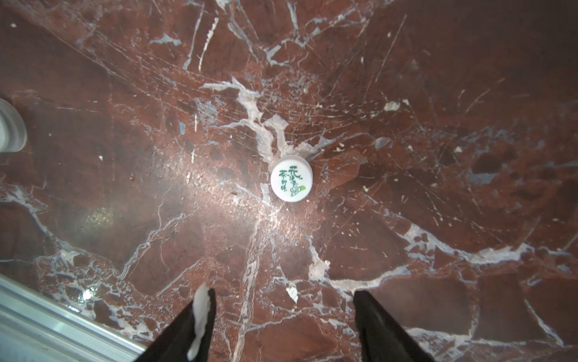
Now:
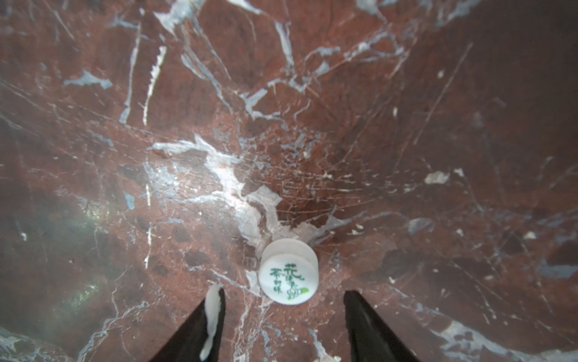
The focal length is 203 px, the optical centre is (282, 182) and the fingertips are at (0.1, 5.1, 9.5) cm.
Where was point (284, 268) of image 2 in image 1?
[289, 169]
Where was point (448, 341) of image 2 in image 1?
[410, 242]
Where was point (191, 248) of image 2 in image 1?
[222, 165]
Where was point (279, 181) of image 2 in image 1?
[287, 110]
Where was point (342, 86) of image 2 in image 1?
[328, 43]
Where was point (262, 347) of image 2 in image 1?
[270, 254]
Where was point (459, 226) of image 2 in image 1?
[409, 143]
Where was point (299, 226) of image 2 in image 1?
[300, 145]
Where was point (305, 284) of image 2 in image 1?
[303, 183]
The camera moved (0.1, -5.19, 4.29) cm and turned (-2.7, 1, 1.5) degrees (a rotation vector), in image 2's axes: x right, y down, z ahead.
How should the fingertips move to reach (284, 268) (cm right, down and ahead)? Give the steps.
Same point in image 1: (289, 169)
Lens distortion: small
Corrected for the turn = (289, 169) rotated by (2.7, -1, -1.5) degrees = (285, 159)
Disparity in y = 159 - 268 = -109 px
Pixels from centre = 159 - 182 = -23 px
Depth = (focal length * move down - pixels from centre * move ahead) / disparity = (203 * (-5.19) - (-23) * 4.29) / (-109) = (-1053.57 - (-98.67)) / (-109) = -954.9 / (-109) = 8.8 cm
Right of the camera ~ 0.1 cm
Down from the camera ~ 3.4 cm
Offset = (right, down, depth) - fingertips = (0.1, 3.4, 8.8) - (0.1, 5.1, 9.5) = (0.0, -1.7, -0.7) cm
Would the fingertips close on that exact spot? no
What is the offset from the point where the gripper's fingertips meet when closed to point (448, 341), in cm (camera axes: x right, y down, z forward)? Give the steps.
Same point in image 1: (410, 242)
Lens distortion: small
Corrected for the turn = (410, 242) rotated by (2.7, -1, -1.5) degrees = (405, 228)
Disparity in y = 228 - 341 = -113 px
Pixels from centre = 228 - 182 = 46 px
Depth = (focal length * move down - pixels from centre * move ahead) / disparity = (203 * (-5.19) - 46 * 4.29) / (-113) = (-1053.57 - 197.34) / (-113) = -1250.91 / (-113) = 11.1 cm
Right of the camera ~ 9.1 cm
Down from the camera ~ 8.1 cm
Offset = (right, down, depth) - fingertips = (9.1, 8.1, 11.1) - (0.1, 5.1, 9.5) = (9.0, 3.0, 1.6) cm
Would the fingertips close on that exact spot? no
